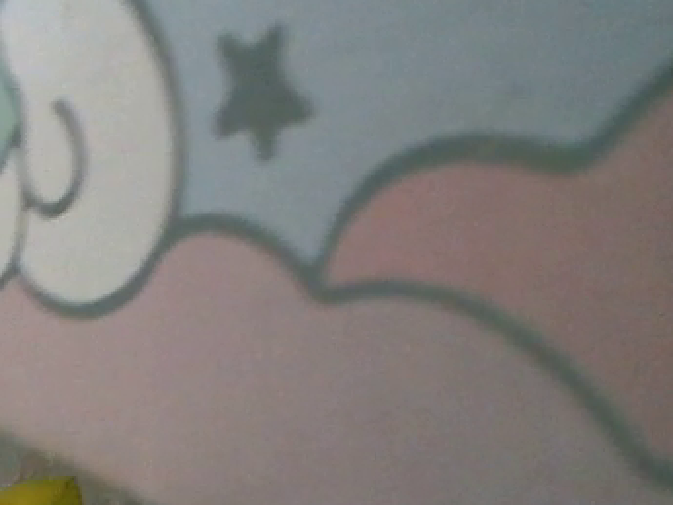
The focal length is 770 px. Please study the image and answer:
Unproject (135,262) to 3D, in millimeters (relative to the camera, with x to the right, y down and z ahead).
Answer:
(-11, 1, 40)

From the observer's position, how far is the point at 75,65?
4.0 centimetres

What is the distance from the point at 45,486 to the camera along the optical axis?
8.4 cm

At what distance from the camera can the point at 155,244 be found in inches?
1.54

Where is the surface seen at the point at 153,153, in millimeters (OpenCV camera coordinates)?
(-9, -5, 38)

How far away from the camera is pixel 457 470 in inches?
1.29

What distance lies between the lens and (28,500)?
0.080 m

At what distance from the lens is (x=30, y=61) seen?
1.68 inches

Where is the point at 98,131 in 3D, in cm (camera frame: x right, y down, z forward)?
(-1.3, -0.7, 4.0)

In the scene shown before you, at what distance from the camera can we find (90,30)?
39 mm

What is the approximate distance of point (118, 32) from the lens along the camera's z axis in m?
0.037

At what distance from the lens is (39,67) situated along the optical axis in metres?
0.042
